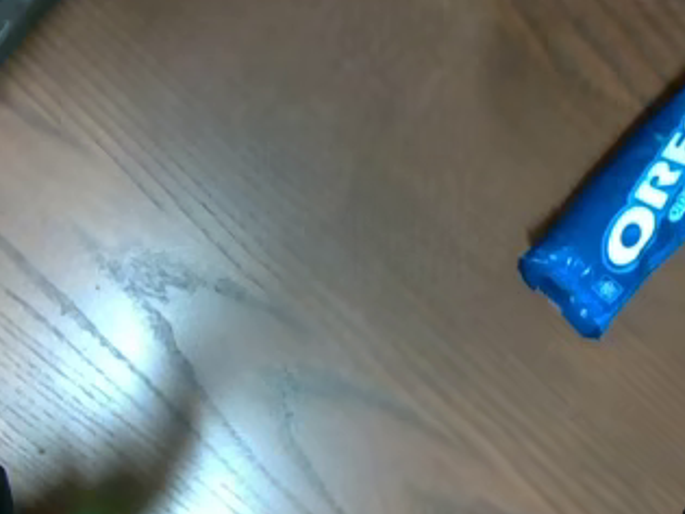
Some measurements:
Depth of the surface at [649, 412] from the viewer?
1. 0.18 m 2. 0.09 m 3. 0.79 m 4. 0.38 m
4.
Depth of the surface at [288, 410] from the viewer?
1. 0.38 m 2. 0.14 m 3. 0.08 m 4. 0.23 m
1.
Depth of the surface at [66, 364] from the viewer?
1. 2.51 m 2. 0.71 m 3. 1.34 m 4. 0.38 m
4.
Depth of the surface at [568, 351] from the viewer?
1. 0.38 m 2. 0.59 m
1.
Depth of the surface at [662, 153] from the viewer?
1. 0.23 m 2. 0.33 m 3. 0.16 m 4. 0.11 m
2.
Depth of the surface at [614, 38] from the viewer?
1. 0.35 m 2. 0.16 m
1.
